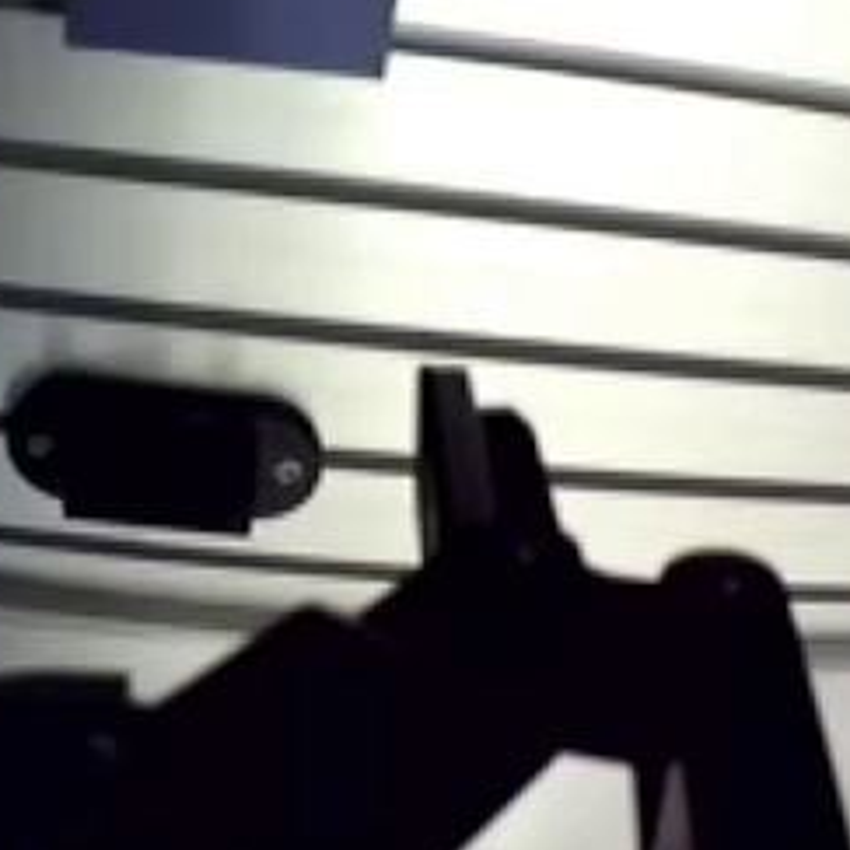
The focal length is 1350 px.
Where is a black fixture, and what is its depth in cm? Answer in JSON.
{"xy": [166, 449], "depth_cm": 42.9}
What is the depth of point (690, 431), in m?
0.45
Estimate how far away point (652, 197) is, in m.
0.40
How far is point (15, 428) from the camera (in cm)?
43.0
